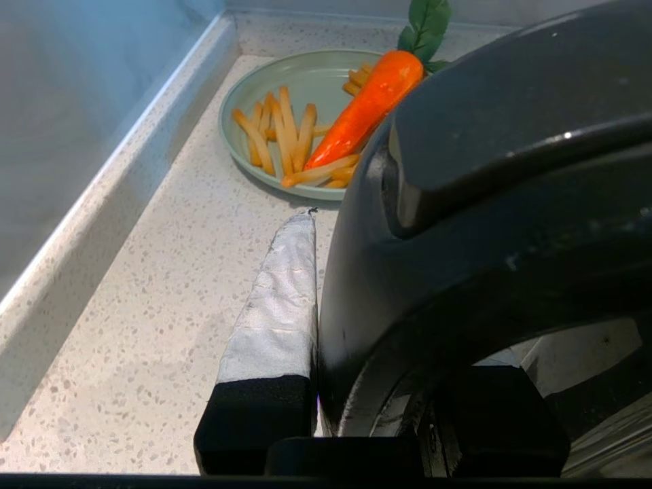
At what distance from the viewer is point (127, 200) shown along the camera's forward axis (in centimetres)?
31.0

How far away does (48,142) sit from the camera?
0.816 feet

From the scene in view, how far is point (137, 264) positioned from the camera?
300 mm

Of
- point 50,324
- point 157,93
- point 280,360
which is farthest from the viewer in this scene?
point 157,93

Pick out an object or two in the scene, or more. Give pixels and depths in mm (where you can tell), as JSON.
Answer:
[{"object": "handle", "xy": [492, 237]}, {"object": "green plate", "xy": [234, 102], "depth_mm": 391}, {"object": "carrot", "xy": [365, 109], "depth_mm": 352}]

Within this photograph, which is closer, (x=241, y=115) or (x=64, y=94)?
(x=64, y=94)

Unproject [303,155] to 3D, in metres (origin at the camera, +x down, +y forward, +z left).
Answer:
(-0.069, 0.348, 0.018)

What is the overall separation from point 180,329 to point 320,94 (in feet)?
0.848

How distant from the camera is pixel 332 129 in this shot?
35.0 cm

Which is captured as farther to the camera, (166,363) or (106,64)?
(106,64)

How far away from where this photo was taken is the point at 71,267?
261 millimetres

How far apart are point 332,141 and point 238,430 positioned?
296 mm

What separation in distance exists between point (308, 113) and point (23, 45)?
0.705 ft

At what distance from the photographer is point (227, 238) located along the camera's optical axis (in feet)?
1.037

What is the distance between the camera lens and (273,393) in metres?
0.077

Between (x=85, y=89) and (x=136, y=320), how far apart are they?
149 millimetres

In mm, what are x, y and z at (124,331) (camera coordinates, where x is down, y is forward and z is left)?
(54, 266, 124)

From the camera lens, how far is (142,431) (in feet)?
0.750
